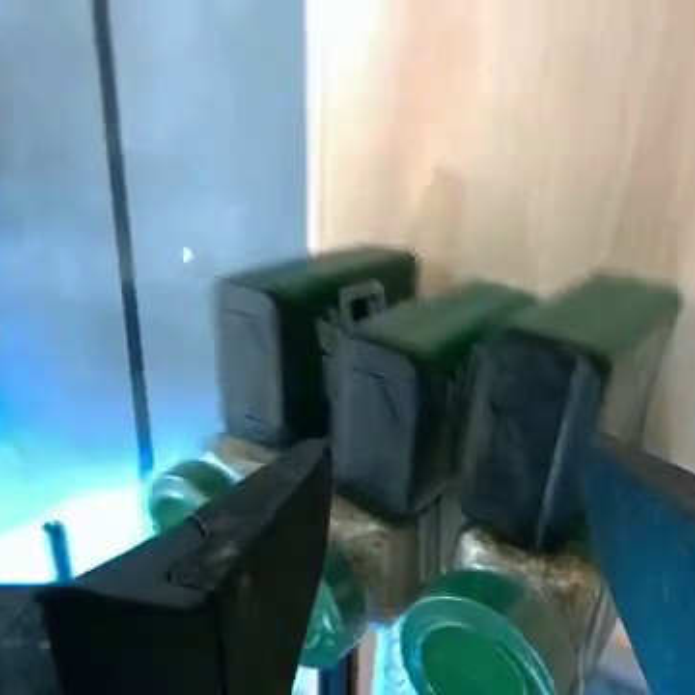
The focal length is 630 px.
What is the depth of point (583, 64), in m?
0.204
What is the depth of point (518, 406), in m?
0.159
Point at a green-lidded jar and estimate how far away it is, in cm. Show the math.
Location: (483, 634)
Edge pixels: (400, 632), (564, 632)
Apparent size = 564 - 400 = 164 px
True size ≈ 4.3 cm
Distance from the camera = focal length * true size / apparent size = 630 * 4.3 / 164 = 16.5 cm
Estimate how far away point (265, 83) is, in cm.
139.0
